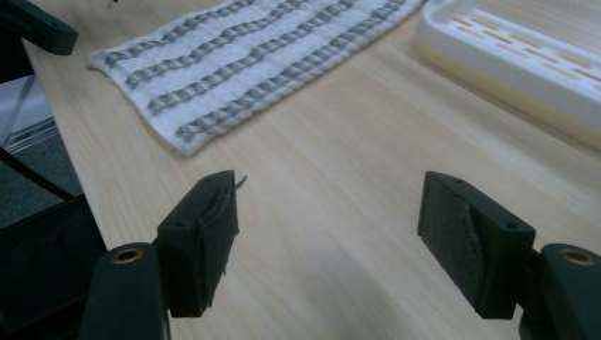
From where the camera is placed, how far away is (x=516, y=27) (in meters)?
0.225

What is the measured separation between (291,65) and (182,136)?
92mm

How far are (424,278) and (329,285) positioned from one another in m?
0.042

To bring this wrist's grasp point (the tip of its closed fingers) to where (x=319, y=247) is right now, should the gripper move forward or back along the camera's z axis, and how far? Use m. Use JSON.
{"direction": "forward", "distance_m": 0.033}

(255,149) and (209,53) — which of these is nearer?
(255,149)

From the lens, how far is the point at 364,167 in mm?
171

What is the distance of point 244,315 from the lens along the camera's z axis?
0.129m

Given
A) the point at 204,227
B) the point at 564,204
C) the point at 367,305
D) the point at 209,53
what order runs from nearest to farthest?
the point at 204,227, the point at 367,305, the point at 564,204, the point at 209,53

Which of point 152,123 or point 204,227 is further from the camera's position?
point 152,123

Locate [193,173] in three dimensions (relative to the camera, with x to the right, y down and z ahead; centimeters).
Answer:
(-6.0, 0.2, 17.3)

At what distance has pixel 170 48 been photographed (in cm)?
24.2

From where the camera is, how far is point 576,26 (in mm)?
247

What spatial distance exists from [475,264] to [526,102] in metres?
0.163

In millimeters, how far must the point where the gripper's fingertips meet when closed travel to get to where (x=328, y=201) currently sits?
48

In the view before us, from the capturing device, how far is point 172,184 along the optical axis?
16.9 centimetres

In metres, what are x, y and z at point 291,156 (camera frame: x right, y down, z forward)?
(-0.005, -0.008, 0.178)

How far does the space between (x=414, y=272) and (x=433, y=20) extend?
18.4cm

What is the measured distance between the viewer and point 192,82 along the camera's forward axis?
21.5 cm

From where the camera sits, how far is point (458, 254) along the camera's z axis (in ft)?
0.266

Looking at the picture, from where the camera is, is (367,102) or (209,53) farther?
(209,53)

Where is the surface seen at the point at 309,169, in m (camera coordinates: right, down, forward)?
(0.005, 0.000, 0.172)

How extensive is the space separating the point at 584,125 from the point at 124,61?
30.5cm

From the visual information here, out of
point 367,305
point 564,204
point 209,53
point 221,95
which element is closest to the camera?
point 367,305

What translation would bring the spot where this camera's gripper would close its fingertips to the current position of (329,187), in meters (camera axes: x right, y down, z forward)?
(0.007, 0.003, 0.052)

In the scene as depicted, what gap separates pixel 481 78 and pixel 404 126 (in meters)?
0.066

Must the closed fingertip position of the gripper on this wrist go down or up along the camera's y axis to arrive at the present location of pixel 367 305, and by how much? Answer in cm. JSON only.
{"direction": "down", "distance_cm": 5.0}

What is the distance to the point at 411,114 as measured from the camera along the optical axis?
0.194 m
